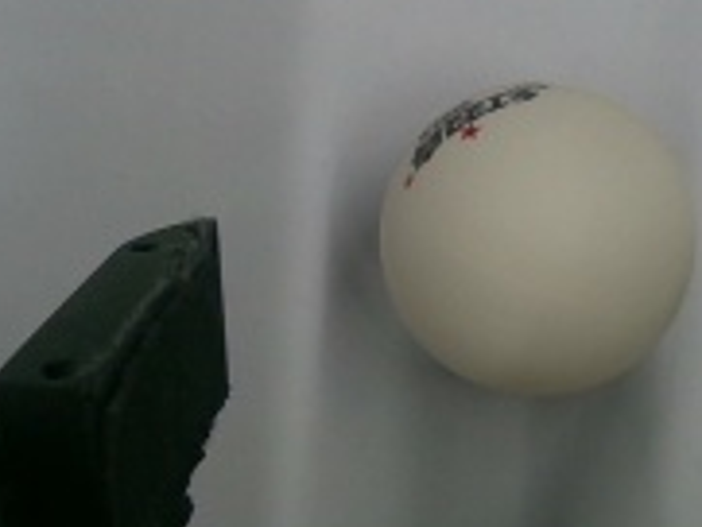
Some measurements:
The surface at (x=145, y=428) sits 7.6cm from the camera.
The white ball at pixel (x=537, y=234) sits 9.2cm from the camera.
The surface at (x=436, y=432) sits 13.0cm from the camera.
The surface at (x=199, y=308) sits 9.0cm from the camera.
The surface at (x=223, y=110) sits 13.3cm from the camera.
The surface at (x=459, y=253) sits 9.5cm from the camera.
